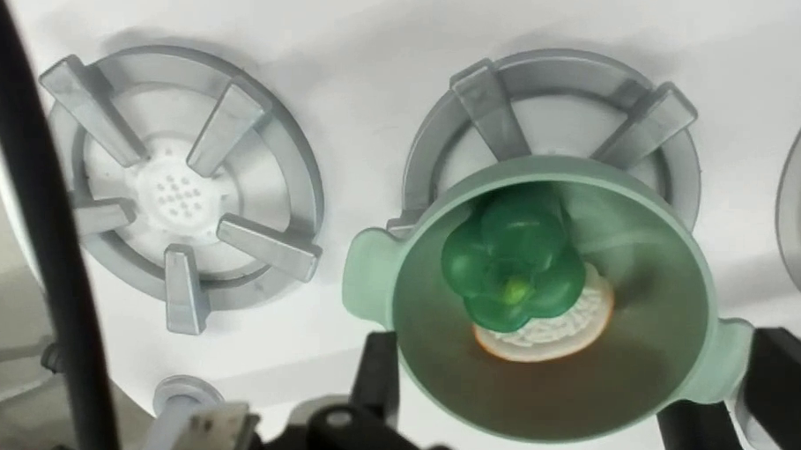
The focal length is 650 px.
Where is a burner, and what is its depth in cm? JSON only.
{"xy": [189, 164], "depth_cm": 28.1}
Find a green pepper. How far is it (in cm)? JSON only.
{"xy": [514, 267], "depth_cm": 21.8}
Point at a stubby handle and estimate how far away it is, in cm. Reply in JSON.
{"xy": [376, 247], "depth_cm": 23.1}
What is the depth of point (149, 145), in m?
0.290
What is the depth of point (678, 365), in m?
0.248
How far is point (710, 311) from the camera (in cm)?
22.7
